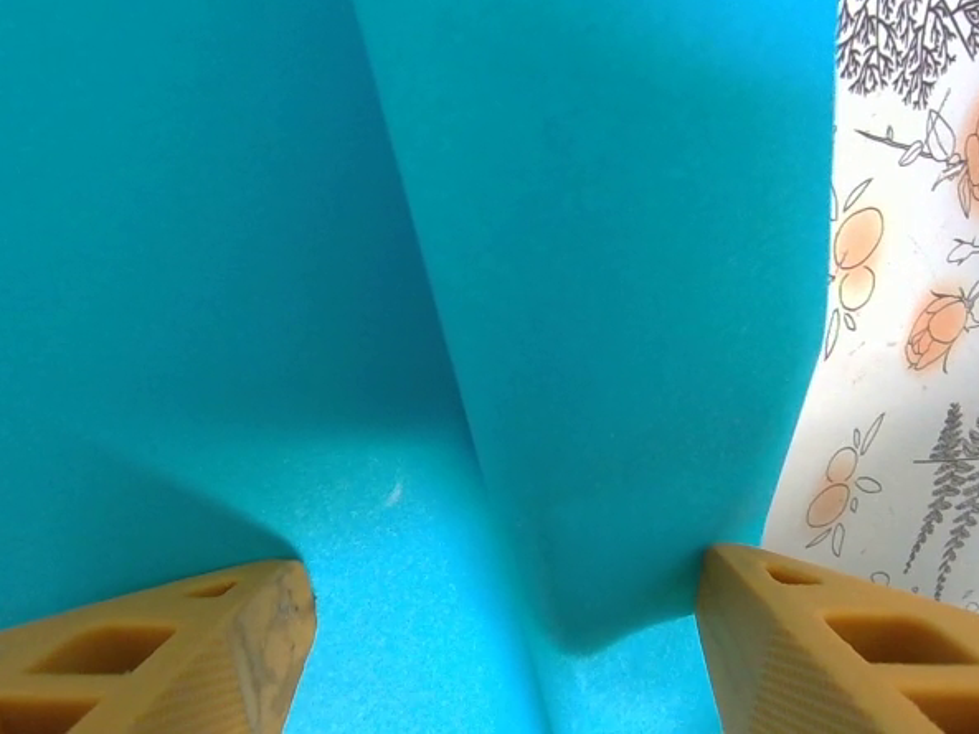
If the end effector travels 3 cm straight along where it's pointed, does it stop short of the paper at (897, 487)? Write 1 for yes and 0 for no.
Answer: 1
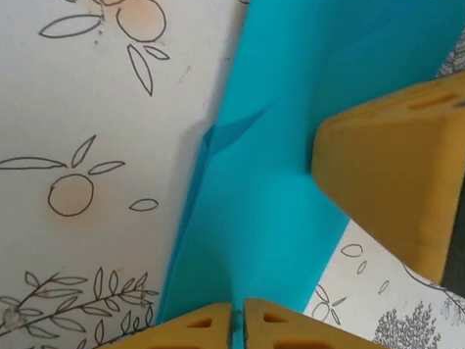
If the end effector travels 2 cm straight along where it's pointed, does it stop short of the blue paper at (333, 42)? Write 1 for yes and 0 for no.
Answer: 1
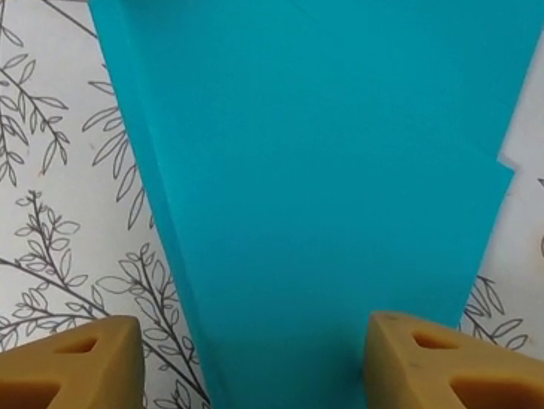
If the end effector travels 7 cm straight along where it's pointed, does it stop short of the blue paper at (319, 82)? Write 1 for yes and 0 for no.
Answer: 0
